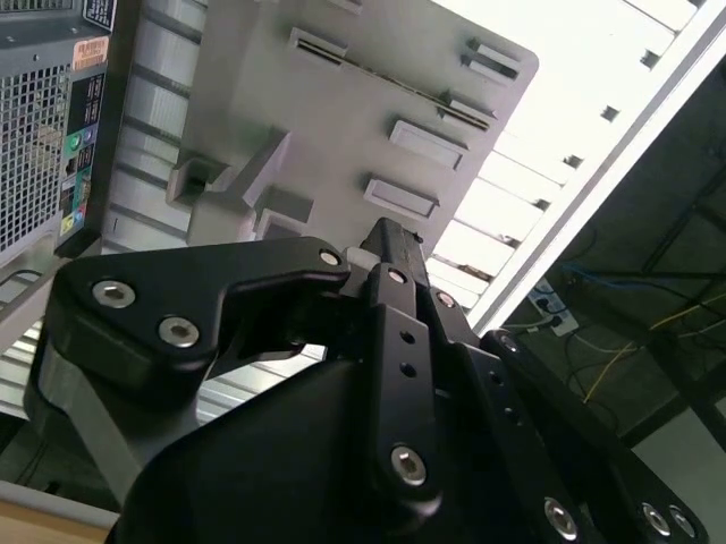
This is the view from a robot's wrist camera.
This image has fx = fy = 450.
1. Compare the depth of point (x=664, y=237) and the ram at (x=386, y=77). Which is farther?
Point (x=664, y=237)
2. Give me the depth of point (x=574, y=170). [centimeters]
35 centimeters
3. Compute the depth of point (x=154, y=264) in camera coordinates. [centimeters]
8 centimeters
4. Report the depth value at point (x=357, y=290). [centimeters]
12 centimeters
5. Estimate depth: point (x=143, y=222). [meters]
0.38 meters
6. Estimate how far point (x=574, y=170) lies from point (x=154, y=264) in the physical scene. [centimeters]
34 centimeters
